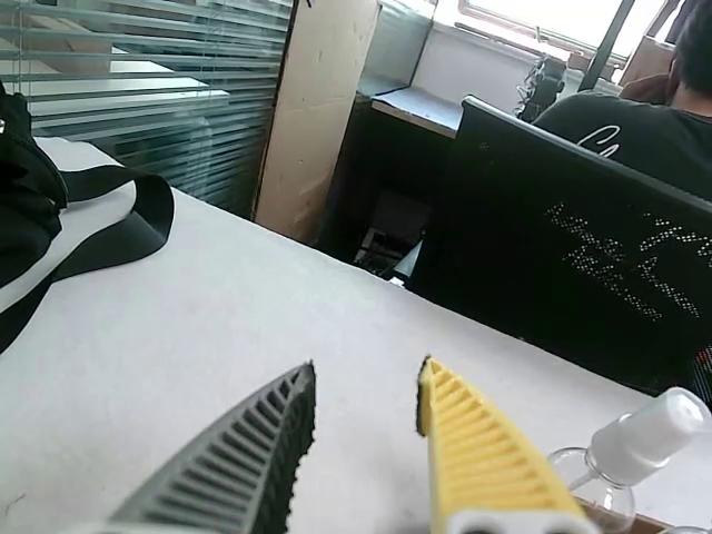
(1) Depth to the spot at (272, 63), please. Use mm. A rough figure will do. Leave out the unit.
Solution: 1130
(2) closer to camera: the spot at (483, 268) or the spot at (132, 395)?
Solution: spot at (132, 395)
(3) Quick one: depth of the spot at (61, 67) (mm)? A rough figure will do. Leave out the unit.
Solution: 687
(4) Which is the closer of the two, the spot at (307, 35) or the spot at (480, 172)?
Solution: spot at (480, 172)
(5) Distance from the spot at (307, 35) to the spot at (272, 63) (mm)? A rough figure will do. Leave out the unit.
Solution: 110
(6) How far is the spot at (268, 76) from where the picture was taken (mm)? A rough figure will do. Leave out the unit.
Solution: 1141
